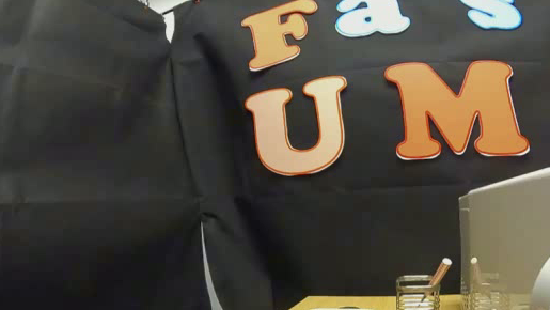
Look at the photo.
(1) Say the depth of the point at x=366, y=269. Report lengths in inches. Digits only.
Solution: 34.2
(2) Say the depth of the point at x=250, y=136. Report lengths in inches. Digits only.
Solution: 41.9
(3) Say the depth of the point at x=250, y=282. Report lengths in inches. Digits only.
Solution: 39.4
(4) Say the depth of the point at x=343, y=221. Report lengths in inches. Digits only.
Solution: 36.0
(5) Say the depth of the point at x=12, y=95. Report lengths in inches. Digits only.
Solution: 23.8
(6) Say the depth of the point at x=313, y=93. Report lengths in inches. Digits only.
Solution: 39.3
